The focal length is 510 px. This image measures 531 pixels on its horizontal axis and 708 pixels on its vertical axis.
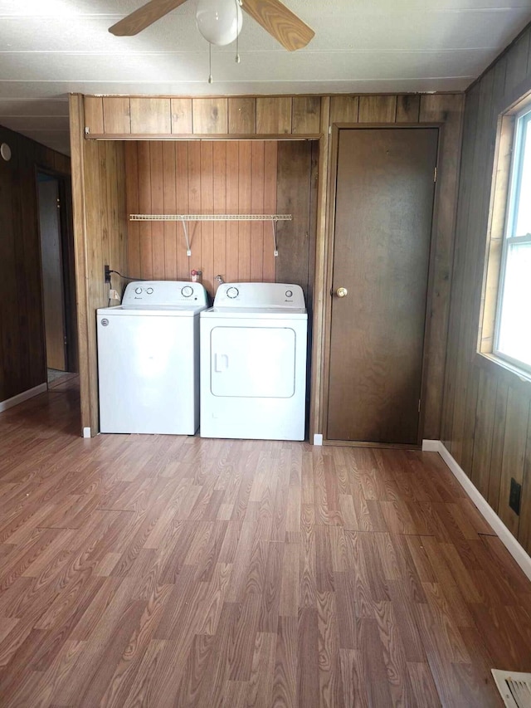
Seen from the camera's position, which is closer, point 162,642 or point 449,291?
point 162,642

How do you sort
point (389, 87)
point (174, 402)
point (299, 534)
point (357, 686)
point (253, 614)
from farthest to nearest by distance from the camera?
point (174, 402) → point (389, 87) → point (299, 534) → point (253, 614) → point (357, 686)

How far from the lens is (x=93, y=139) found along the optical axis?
338 centimetres

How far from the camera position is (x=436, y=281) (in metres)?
3.27

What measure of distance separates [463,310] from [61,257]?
4114mm

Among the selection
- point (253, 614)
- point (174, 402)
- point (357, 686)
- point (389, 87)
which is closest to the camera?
point (357, 686)

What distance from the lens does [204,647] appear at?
1602 mm

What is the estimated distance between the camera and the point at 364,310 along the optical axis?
335cm

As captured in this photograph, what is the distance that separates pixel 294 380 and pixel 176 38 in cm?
208

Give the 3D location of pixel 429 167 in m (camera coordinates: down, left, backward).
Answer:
(-1.16, -1.02, -3.18)

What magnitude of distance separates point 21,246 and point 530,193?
3.93 m

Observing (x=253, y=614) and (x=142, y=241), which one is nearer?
(x=253, y=614)

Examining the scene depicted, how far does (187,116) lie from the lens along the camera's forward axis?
329 cm

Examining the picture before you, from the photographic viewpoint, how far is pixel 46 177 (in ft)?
16.8

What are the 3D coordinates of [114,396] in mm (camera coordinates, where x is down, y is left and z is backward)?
(297, 1057, -3602)

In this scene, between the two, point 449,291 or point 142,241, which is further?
point 142,241

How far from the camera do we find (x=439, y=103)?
3.12m

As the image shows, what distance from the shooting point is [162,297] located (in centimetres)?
400

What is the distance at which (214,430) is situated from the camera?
358 centimetres

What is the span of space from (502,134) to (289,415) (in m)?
2.07

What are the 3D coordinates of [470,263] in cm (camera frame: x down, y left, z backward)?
(-50, -115, -287)

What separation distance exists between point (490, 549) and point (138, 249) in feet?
10.6

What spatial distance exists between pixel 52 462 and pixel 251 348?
143cm
